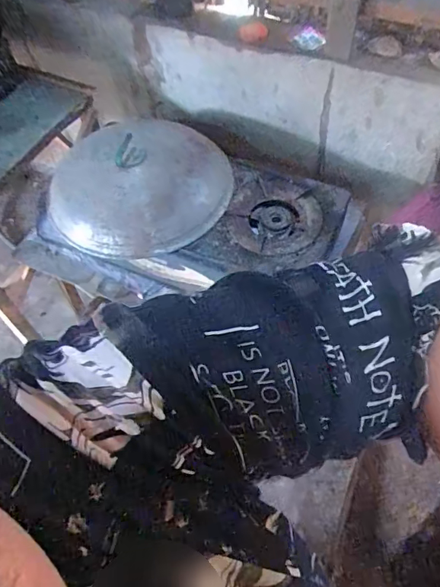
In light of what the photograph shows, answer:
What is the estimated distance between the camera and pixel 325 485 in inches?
24.12

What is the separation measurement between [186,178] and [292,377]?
3.164 feet

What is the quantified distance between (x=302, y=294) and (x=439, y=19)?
3.516 ft

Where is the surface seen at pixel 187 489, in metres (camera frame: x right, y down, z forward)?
(-0.013, 0.080, 0.194)

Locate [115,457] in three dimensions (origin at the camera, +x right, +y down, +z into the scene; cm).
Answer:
(-4.0, 6.3, 18.2)

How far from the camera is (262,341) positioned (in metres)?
0.204

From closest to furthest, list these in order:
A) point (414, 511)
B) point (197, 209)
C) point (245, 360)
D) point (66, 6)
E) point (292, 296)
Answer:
point (245, 360) < point (292, 296) < point (414, 511) < point (197, 209) < point (66, 6)

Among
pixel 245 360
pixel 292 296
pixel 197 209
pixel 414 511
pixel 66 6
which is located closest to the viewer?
pixel 245 360

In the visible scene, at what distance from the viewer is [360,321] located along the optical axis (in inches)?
8.66

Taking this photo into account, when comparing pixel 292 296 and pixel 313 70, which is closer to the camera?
pixel 292 296

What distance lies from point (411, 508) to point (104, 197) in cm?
89.6

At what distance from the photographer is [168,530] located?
19.3cm

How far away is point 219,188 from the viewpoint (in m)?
1.094

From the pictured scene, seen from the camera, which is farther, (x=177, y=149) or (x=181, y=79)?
(x=181, y=79)

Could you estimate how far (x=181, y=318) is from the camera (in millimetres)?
210

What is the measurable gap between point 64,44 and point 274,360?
147.7 centimetres

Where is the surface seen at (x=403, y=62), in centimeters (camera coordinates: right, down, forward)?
(42.3, -53.2, 107.0)

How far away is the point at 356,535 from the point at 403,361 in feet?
1.551

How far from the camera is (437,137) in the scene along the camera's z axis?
3.561 ft

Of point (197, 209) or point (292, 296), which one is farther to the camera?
point (197, 209)

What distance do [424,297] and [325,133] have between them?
112.7 centimetres

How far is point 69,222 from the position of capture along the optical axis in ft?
3.652

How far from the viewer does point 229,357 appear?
0.651 ft
